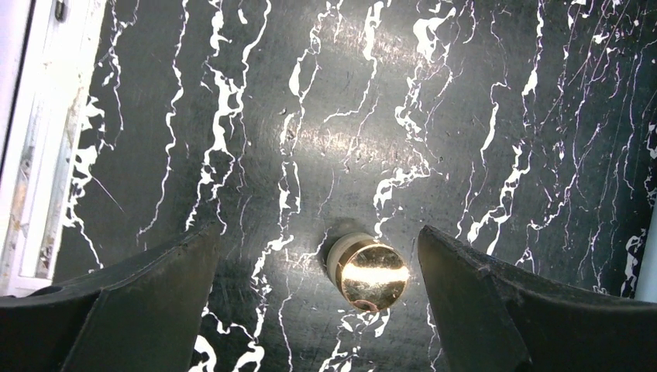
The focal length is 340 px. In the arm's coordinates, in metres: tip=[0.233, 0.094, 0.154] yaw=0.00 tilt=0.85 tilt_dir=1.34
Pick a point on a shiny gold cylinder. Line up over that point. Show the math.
Shiny gold cylinder: at (366, 265)
Where the gripper would land: (277, 201)
Error right in the image ≈ 0.062 m
Error up in the image ≈ -0.046 m
Image right, in the arm's axes = (cos(yaw), sin(yaw)) = (cos(0.00), sin(0.00)) = (1.000, 0.000)
Image up, in the arm's axes = (-sin(yaw), cos(yaw)) = (0.000, 1.000)
Move = error right · image right + error up · image up = 0.062 · (1.000, 0.000) + (-0.046) · (0.000, 1.000) = (0.062, -0.046) m
Target = tip + move = (0.233, 0.094) + (0.062, -0.046) = (0.295, 0.048) m
Length of the move = √(0.062² + (-0.046)²) = 0.077 m
Lined up to begin with (within 0.02 m)? 0.077 ≥ 0.02, so no
